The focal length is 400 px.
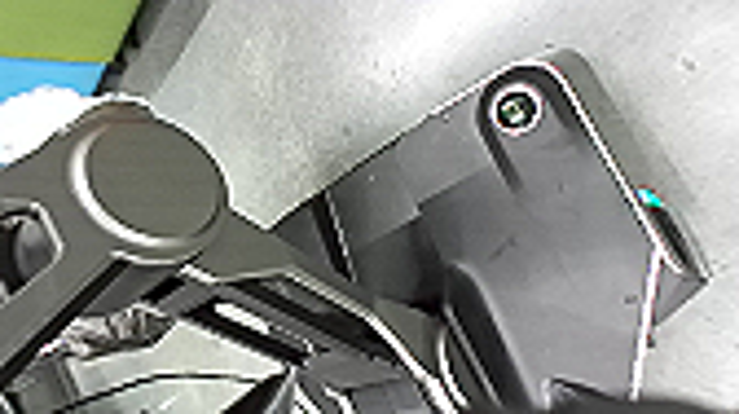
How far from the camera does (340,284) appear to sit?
1.299ft

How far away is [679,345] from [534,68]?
53.1cm

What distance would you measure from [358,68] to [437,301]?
0.547 meters

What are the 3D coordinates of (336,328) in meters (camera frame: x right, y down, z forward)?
(-0.032, 0.122, 0.398)

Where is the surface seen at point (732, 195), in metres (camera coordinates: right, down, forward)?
(0.520, -0.015, 0.565)

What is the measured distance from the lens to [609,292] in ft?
1.333

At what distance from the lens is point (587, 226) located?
0.415 metres

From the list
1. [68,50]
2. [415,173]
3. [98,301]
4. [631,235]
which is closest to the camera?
[98,301]

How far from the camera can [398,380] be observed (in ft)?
1.582

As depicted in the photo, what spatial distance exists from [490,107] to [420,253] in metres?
0.227

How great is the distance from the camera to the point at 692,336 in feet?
2.040

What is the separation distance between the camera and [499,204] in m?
0.470

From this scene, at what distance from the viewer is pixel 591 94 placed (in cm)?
44.3

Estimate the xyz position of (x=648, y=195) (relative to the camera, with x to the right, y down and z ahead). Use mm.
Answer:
(300, -12, 424)

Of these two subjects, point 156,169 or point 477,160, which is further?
point 477,160

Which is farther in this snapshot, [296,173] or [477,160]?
[296,173]

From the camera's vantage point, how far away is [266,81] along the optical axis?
1027 millimetres

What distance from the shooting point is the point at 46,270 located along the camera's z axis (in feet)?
0.812

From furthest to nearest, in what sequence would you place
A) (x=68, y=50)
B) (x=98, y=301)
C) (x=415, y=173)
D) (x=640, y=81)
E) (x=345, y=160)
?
(x=68, y=50) > (x=345, y=160) > (x=640, y=81) > (x=415, y=173) > (x=98, y=301)

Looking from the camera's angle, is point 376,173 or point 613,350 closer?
point 613,350

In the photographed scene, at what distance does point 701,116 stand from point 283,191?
2.872 ft

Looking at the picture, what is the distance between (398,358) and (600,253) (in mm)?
238

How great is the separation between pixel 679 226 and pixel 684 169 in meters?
0.226
